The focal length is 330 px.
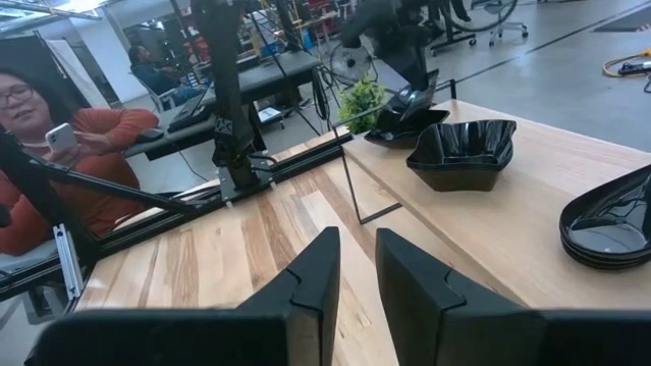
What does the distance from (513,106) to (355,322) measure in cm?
255.7

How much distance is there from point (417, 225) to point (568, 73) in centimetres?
294.4

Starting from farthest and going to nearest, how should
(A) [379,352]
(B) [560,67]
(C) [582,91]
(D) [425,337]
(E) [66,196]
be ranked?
(B) [560,67] → (C) [582,91] → (E) [66,196] → (A) [379,352] → (D) [425,337]

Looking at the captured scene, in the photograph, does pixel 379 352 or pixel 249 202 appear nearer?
pixel 379 352

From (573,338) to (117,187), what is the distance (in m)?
0.74

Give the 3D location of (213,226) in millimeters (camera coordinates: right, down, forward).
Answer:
(-245, 96, 715)

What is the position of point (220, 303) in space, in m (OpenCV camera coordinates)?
(-0.163, 0.187, 0.505)

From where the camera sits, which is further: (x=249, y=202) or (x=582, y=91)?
(x=582, y=91)

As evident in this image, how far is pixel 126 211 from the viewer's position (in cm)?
77.3

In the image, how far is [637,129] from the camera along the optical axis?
1805 mm

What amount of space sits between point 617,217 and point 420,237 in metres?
0.29

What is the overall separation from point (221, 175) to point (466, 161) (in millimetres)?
650

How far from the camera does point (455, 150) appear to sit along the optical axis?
33.4 centimetres

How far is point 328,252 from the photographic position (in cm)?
8.5

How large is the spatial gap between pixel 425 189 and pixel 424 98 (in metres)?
0.15

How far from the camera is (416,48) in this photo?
0.42m

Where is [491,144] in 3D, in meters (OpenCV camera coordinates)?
(0.159, -0.037, 0.317)

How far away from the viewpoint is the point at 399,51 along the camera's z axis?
16.81 inches

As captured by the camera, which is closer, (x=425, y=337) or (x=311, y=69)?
(x=425, y=337)

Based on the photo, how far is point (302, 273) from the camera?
72mm

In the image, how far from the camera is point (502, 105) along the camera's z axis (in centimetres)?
251.6

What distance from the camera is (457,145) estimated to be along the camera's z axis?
0.34 metres

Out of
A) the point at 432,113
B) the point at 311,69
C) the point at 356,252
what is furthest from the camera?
the point at 311,69
